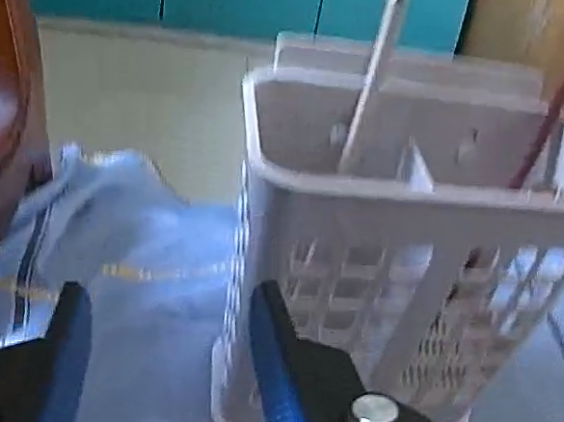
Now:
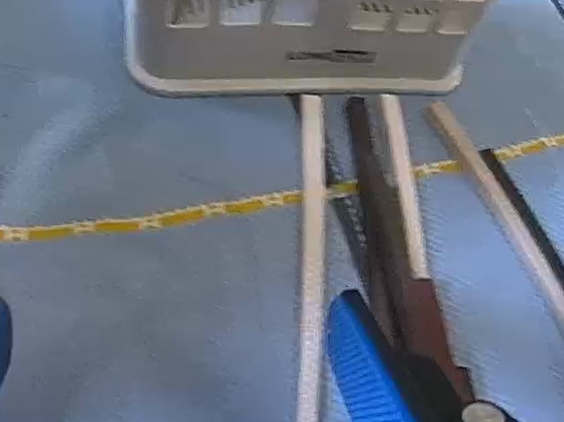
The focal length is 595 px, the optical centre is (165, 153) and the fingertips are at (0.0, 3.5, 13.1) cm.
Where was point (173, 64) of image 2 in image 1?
[246, 417]
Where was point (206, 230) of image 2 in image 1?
out of view
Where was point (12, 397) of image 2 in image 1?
out of view
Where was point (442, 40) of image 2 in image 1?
[453, 407]
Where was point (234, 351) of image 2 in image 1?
out of view
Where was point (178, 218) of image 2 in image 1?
out of view
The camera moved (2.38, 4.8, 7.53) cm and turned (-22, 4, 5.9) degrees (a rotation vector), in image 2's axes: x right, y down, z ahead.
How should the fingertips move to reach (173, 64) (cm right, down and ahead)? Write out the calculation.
Same point in image 1: (246, 417)
Lens distortion: too large to triangulate
Estimated depth ≈ 20.7 cm
Right of the camera = (x − centre x) × depth ÷ focal length = (173 − 165) × 20.7 ÷ 595 = 0.3 cm
Down from the camera = (y − centre y) × depth ÷ focal length = (64 − 153) × 20.7 ÷ 595 = -3.1 cm
Offset = (right, down, depth) − fingertips = (0.3, -3.1, 20.7) − (0.0, 3.5, 13.1) = (0.3, -6.6, 7.6) cm
Between the fingers? no
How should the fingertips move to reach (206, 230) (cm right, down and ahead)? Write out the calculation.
Same point in image 1: out of view, so can't triangulate
Estimated depth ≈ 18.3 cm
Right of the camera = (x − centre x) × depth ÷ focal length = (206 − 165) × 18.3 ÷ 595 = 1.3 cm
Down from the camera = (y − centre y) × depth ÷ focal length = (230 − 153) × 18.3 ÷ 595 = 2.4 cm
Offset = (right, down, depth) − fingertips = (1.3, 2.4, 18.3) − (0.0, 3.5, 13.1) = (1.3, -1.1, 5.2) cm
Between the fingers? no
